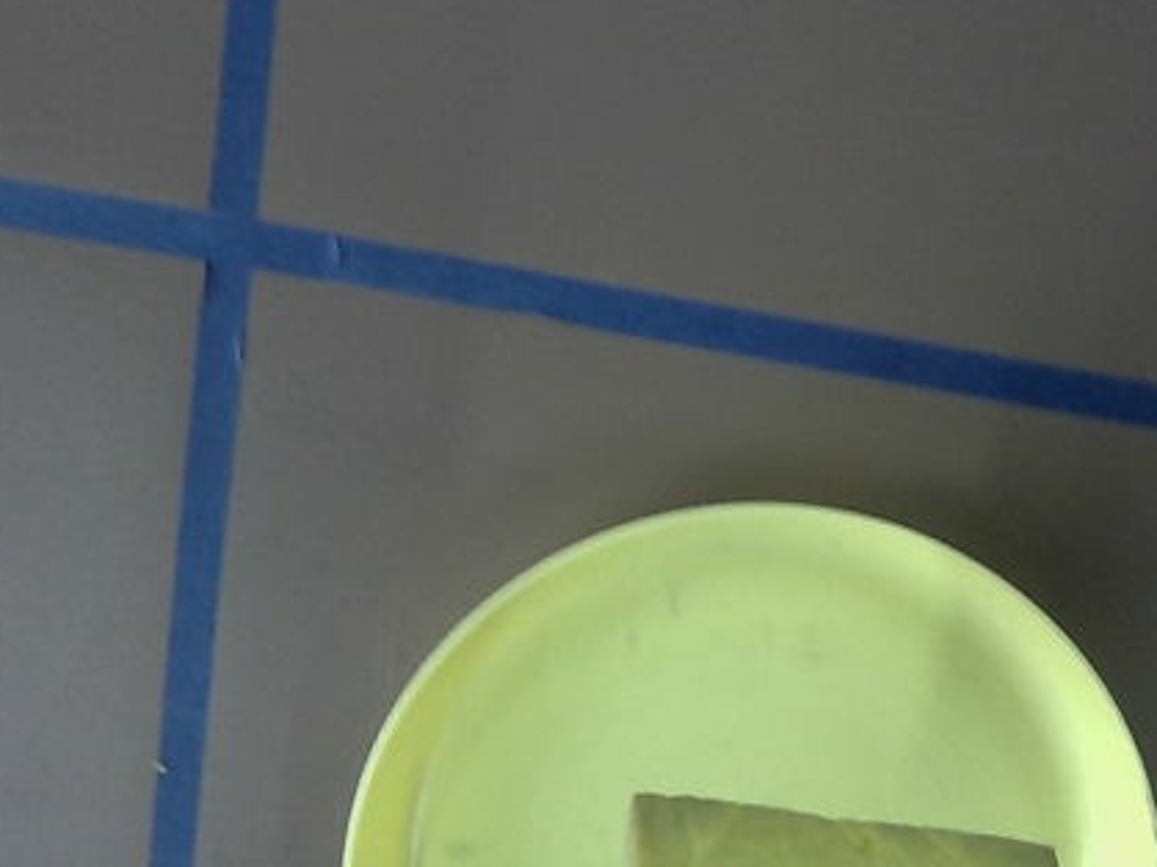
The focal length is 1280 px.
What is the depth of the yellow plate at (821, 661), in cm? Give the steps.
Real size ≈ 17.9 cm
Opposite edges: (346, 861), (1132, 741)
Apparent size = √((1132 − 346)² + (861 − 741)²) = 795 px
Distance = focal length × real size ÷ apparent size = 1280 × 17.9 ÷ 795 = 28.8 cm
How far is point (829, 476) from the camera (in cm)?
29.0
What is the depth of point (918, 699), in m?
0.298
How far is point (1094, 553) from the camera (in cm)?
29.7
